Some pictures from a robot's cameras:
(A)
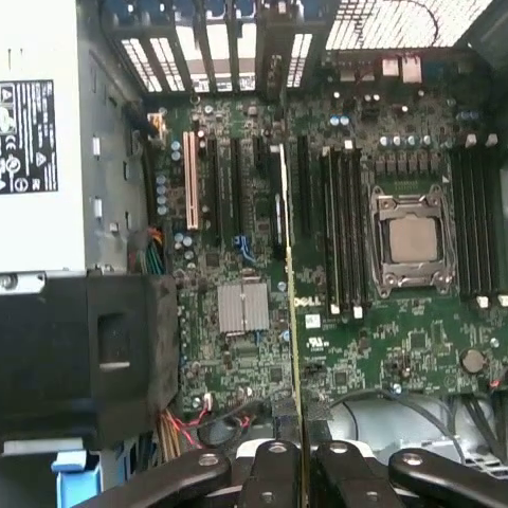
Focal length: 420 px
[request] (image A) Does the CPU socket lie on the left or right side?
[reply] right
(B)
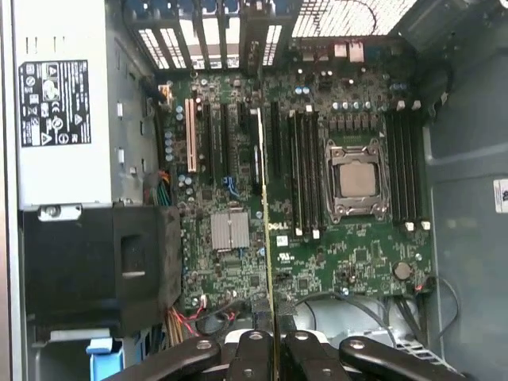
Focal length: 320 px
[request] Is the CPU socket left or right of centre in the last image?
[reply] right
